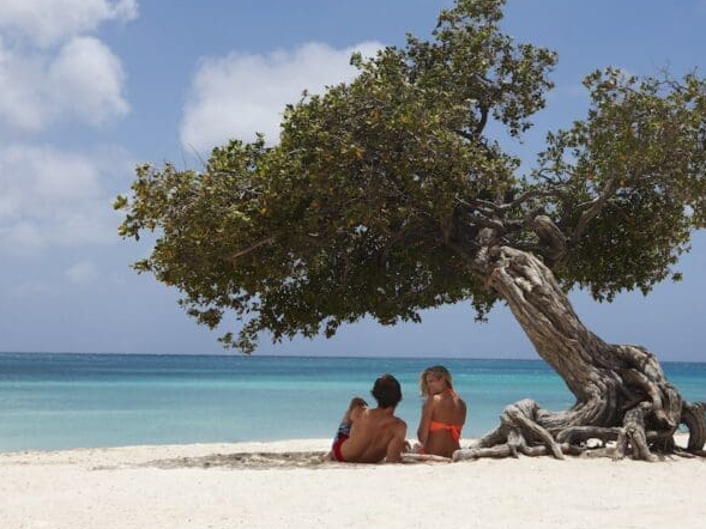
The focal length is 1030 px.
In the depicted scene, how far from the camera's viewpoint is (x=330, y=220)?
15459 mm

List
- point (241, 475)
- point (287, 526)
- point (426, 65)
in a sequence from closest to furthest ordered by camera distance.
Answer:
1. point (287, 526)
2. point (241, 475)
3. point (426, 65)

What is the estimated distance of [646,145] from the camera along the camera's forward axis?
49.9ft

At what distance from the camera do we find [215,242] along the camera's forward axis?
1472cm

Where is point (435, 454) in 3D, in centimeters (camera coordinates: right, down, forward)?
(112, 256, 1395)

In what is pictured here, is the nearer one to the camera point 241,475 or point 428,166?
point 241,475

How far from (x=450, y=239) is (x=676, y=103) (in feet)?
13.3

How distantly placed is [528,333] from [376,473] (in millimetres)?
4443

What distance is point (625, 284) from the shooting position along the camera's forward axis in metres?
18.8

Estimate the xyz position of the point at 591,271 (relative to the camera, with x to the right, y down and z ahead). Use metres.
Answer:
(4.31, 0.12, 18.60)

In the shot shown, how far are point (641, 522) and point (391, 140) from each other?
7.37 meters

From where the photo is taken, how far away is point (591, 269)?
731 inches

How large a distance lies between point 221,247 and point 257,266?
0.98 metres

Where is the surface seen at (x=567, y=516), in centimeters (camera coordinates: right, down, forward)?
(187, 220, 899)

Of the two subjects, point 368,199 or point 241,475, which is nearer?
point 241,475

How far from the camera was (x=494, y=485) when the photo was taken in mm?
11048

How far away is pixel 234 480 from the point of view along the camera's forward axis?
11.7m

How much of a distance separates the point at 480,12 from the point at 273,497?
10.6m

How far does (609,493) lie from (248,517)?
3.76 m

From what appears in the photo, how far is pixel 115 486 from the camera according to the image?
1124 centimetres

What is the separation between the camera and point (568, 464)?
13.0m

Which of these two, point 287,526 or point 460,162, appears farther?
point 460,162

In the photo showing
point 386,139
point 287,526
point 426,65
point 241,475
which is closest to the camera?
point 287,526
